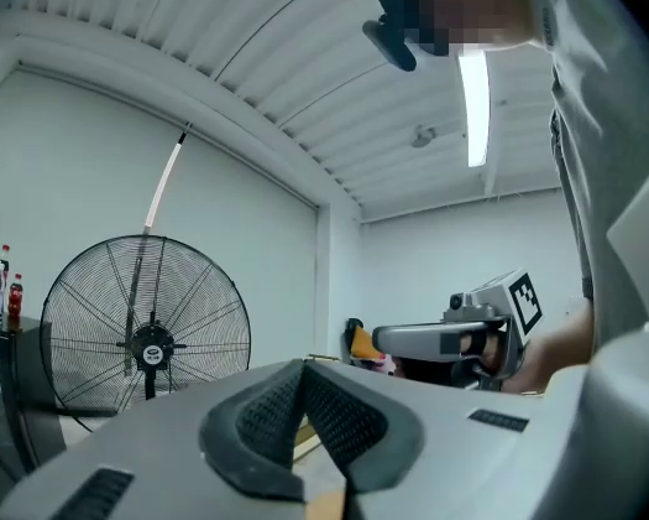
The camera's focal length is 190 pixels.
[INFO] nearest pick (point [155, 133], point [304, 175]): Point [155, 133]
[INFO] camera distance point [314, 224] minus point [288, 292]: 0.45 m
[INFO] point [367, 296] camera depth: 2.33 m
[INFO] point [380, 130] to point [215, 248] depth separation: 0.29 m
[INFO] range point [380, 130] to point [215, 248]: 1.63 m
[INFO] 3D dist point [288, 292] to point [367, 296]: 1.15 m
